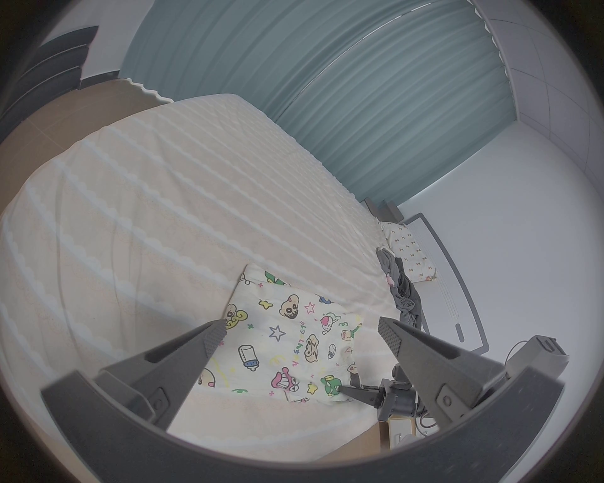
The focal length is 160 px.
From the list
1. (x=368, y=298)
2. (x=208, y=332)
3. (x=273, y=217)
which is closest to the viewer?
(x=208, y=332)

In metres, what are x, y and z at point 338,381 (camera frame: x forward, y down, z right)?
(0.250, 0.270, 0.072)

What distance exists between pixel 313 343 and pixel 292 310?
73 mm

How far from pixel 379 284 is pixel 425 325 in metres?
0.88

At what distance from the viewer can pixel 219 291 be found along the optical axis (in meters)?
0.24

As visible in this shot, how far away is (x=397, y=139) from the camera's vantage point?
4.085ft

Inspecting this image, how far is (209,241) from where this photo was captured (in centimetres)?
26.8

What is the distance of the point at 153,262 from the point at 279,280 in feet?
0.69

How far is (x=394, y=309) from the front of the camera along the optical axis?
722 mm

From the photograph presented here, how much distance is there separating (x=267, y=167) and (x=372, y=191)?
154.2cm

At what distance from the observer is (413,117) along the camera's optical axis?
3.480 feet

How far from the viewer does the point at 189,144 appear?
0.34 metres

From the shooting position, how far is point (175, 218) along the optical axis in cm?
23.6

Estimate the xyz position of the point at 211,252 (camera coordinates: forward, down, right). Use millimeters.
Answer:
(260, 19, -154)

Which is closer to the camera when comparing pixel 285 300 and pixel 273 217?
pixel 285 300

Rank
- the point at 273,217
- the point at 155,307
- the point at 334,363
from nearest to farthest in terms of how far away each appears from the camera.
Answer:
the point at 155,307
the point at 334,363
the point at 273,217

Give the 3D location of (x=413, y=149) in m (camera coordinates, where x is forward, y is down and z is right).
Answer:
(1.305, -0.932, 1.138)

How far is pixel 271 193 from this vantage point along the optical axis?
0.48 metres

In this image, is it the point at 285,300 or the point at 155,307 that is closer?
the point at 155,307

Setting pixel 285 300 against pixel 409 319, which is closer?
pixel 285 300

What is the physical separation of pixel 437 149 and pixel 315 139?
4.321ft

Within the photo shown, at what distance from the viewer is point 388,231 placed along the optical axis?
143.5 centimetres

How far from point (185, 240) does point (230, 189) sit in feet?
0.60
